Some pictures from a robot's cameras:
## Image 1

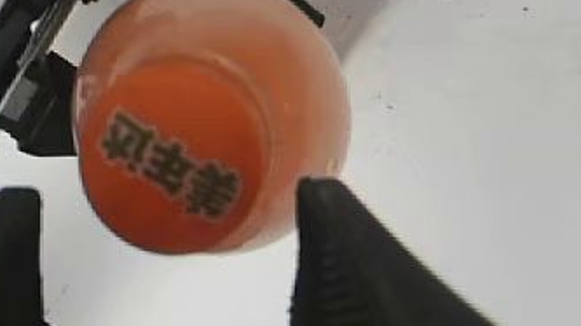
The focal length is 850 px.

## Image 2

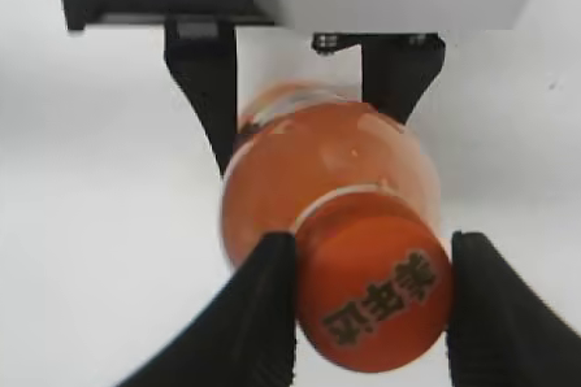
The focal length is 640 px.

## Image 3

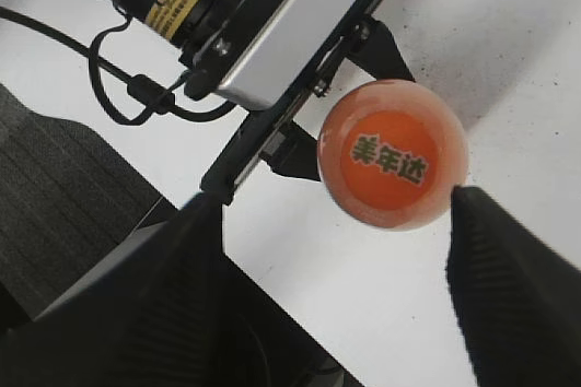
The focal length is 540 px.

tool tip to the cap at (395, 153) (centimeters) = 4
